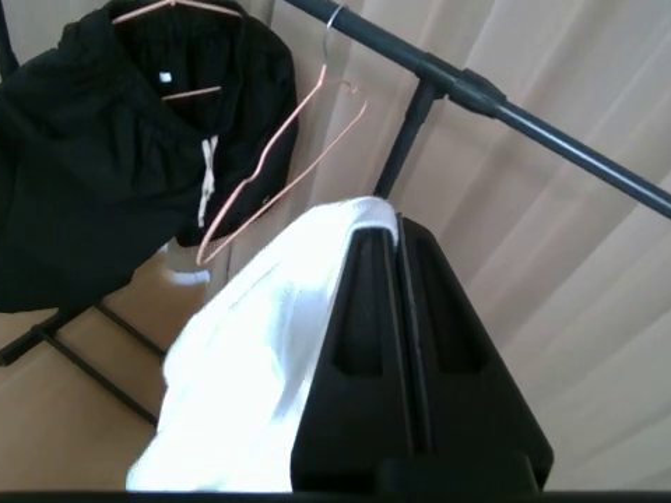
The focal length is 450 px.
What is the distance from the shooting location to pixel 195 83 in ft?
2.196

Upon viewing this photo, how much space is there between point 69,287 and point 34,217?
154 mm

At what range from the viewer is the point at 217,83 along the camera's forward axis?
671 mm

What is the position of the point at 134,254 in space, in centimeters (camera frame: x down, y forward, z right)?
(0.5, 79.4, -34.4)

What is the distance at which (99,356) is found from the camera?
1.369m

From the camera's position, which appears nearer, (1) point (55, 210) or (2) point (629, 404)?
(1) point (55, 210)

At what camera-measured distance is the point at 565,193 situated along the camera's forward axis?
2.687ft

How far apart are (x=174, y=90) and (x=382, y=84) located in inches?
16.29

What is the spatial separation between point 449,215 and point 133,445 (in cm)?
101.9

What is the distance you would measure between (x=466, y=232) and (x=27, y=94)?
0.806 meters

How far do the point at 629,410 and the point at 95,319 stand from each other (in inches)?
59.41

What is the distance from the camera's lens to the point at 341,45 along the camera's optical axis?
87.9 centimetres

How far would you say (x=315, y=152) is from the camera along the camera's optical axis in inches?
42.01

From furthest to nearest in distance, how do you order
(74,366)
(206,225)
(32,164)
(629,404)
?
(74,366) → (629,404) → (206,225) → (32,164)

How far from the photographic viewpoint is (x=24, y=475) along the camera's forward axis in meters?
1.115

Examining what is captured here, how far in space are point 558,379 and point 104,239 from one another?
1034mm

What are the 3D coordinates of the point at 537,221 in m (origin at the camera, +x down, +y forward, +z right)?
(-0.061, 0.878, 0.404)

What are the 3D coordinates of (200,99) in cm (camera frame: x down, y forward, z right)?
(-22.7, 68.0, -19.9)

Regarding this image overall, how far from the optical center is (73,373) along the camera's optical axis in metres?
1.314

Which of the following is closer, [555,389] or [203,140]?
[203,140]

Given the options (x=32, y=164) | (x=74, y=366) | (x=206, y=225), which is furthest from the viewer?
(x=74, y=366)

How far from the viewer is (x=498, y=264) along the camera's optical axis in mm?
983

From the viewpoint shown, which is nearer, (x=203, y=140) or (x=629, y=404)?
(x=203, y=140)
